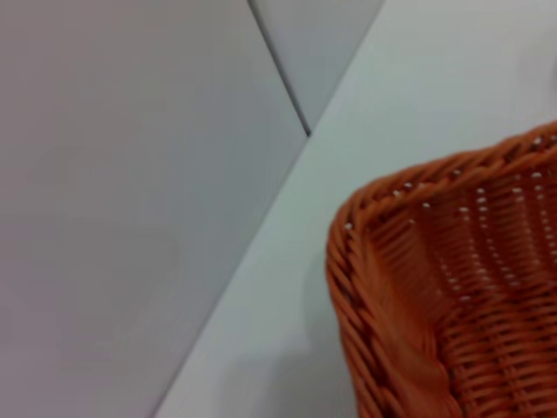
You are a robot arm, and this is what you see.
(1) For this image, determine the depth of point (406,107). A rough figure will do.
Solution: about 0.39 metres
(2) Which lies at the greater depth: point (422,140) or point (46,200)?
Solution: point (422,140)
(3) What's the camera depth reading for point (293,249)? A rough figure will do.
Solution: about 0.37 metres
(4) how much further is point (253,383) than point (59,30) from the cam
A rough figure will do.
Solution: about 0.12 metres
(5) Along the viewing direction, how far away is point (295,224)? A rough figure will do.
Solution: about 0.38 metres
